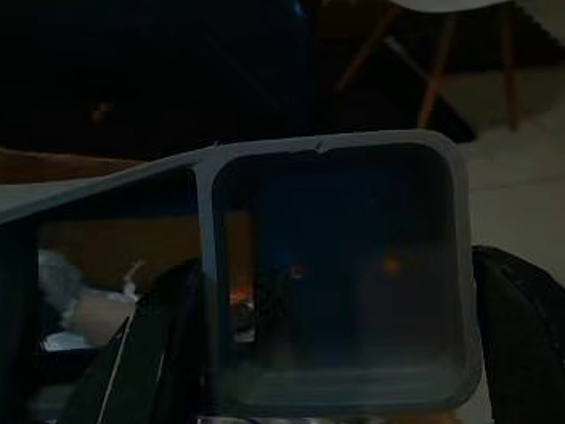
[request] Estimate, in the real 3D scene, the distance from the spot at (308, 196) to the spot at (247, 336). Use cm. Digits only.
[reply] 2.7
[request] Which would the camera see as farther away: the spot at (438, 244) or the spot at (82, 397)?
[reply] spot at (438, 244)
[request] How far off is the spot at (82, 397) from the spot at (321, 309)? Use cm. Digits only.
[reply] 4.9
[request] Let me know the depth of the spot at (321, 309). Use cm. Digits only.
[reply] 11.6
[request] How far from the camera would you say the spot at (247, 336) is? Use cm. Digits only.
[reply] 11.7
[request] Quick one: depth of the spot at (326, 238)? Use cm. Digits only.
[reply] 11.5
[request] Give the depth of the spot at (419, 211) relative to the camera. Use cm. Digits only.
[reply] 11.2
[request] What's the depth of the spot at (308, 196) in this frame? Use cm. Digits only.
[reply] 11.5
